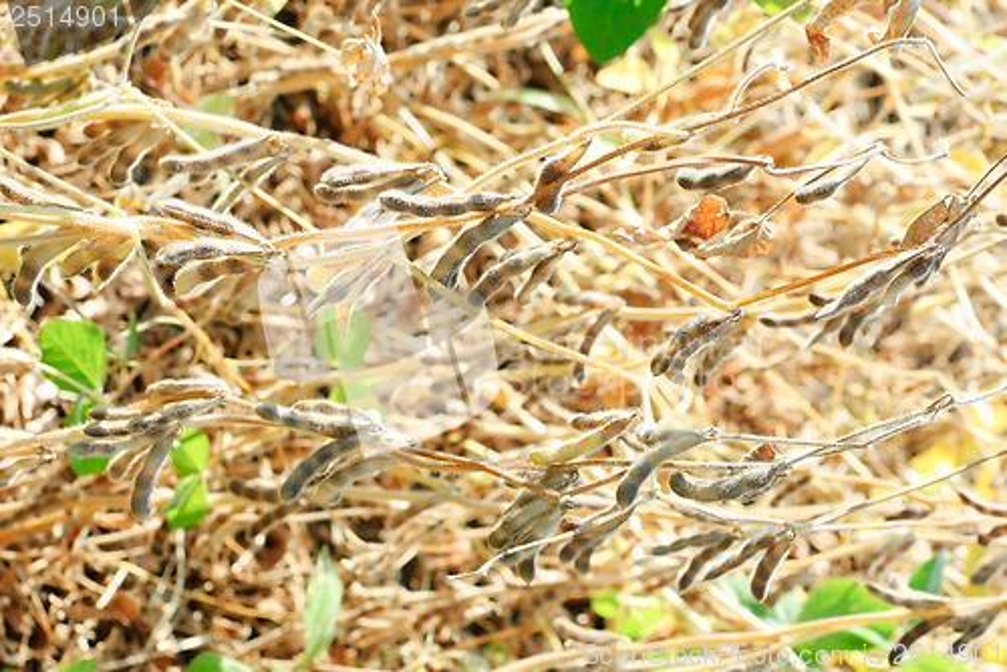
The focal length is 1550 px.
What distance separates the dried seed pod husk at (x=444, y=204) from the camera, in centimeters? Around 52.9 centimeters.
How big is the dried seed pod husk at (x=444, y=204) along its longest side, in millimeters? Around 46 millimeters.
